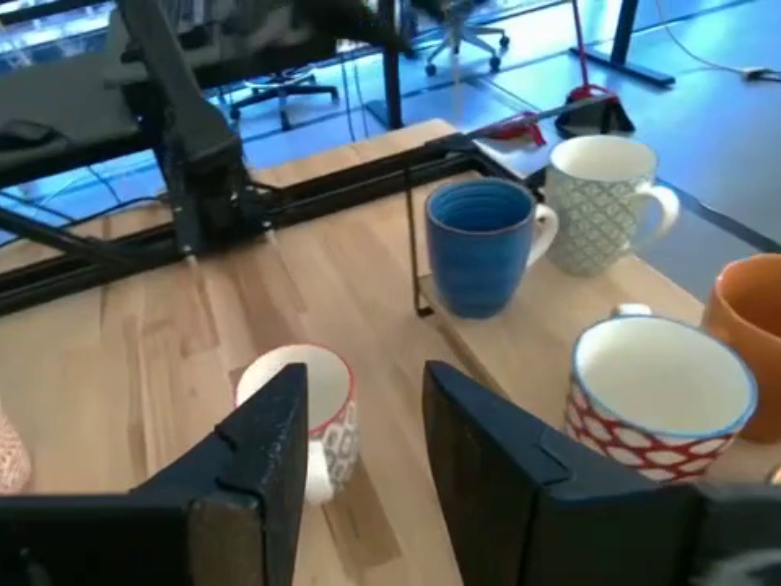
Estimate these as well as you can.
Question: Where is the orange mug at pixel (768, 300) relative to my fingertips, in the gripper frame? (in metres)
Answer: right 0.289 metres, down 0.071 metres, forward 0.229 metres

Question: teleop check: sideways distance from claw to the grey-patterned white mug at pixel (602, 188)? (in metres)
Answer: right 0.218 metres

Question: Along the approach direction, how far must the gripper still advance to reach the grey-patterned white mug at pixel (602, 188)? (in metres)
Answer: approx. 0.329 metres

